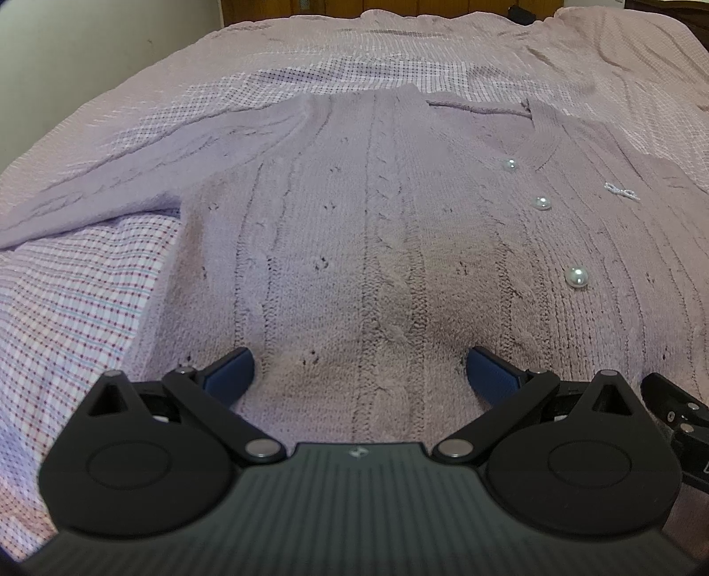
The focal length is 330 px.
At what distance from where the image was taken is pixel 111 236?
201mm

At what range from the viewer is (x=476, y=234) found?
18.1cm

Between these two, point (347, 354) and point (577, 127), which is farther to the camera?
point (577, 127)

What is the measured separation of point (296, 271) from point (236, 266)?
0.036 metres

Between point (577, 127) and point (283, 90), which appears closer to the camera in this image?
point (577, 127)

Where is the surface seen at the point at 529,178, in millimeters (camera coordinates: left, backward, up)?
(-131, -223, 79)

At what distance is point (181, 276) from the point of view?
16.7cm

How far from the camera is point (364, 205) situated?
0.662 ft

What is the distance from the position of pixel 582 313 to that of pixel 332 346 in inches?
5.15

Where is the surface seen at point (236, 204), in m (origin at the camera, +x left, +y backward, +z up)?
(0.082, -0.204, 0.050)

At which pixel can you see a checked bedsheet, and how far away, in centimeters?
[80,301], 16.1 centimeters

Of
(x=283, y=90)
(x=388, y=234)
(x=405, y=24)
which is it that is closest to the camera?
(x=388, y=234)

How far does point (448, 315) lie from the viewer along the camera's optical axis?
0.150 meters

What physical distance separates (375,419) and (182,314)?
0.111m

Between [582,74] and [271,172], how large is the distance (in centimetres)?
70.8

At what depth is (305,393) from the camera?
0.134 metres

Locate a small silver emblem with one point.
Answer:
(623,191)

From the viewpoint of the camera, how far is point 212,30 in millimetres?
2134

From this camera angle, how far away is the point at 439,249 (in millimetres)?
174
